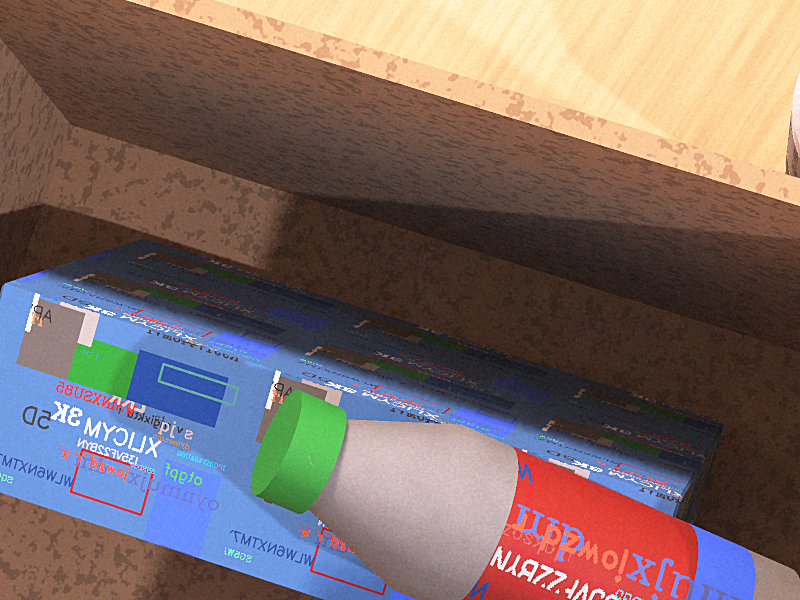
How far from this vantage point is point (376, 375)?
93.2 centimetres

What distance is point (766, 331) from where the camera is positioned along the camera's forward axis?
102.8 centimetres

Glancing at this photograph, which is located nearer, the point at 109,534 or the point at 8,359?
the point at 8,359

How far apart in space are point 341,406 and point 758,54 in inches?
9.64

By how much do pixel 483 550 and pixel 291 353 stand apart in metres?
0.11

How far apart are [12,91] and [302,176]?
0.10m

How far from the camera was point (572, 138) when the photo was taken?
844 millimetres

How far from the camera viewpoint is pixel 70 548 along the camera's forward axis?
1055mm

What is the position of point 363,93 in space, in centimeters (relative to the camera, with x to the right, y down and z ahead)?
(-1.0, -5.6, 87.6)

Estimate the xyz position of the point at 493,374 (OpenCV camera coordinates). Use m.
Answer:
(0.028, 0.023, 0.990)

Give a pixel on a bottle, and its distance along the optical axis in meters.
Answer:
(490, 517), 0.844 meters

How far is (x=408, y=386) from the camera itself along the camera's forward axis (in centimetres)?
92.9

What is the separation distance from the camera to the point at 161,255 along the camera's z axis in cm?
103.1

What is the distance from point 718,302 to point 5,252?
0.756 feet

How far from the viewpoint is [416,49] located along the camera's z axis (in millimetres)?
1078

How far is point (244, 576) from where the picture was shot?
1.05m

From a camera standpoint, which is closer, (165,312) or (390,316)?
(165,312)

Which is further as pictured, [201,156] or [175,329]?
[201,156]
